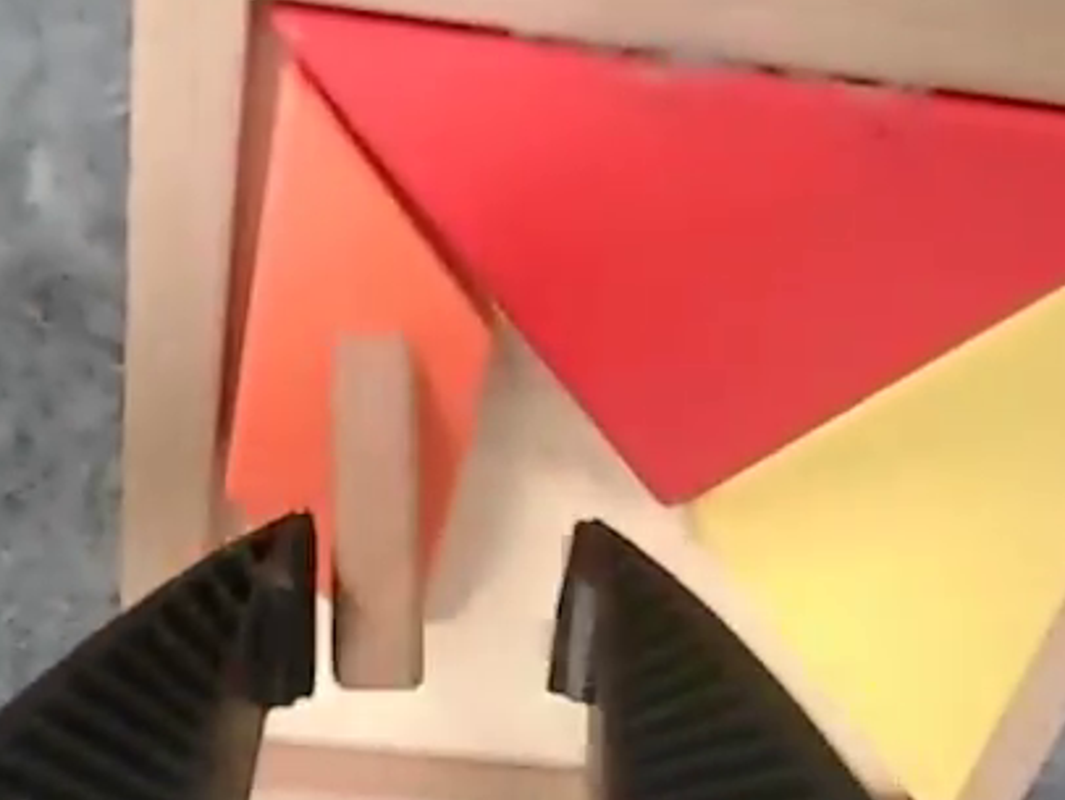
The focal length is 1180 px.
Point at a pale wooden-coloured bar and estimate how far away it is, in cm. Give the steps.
Location: (376, 512)
Opposite edges: (372, 337), (380, 688)
Apparent size = sqrt((380 - 372)^2 + (688 - 337)^2) = 351 px
True size ≈ 3.8 cm
Depth = focal length * true size / apparent size = 1180 * 3.8 / 351 = 12.8 cm
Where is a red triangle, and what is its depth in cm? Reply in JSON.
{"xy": [733, 260], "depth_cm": 11.7}
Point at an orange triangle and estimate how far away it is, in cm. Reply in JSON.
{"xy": [342, 305], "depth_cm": 12.1}
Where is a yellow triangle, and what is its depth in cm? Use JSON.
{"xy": [945, 549], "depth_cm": 13.7}
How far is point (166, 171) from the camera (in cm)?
11.6
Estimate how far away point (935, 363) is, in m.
0.12
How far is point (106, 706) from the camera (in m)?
0.10
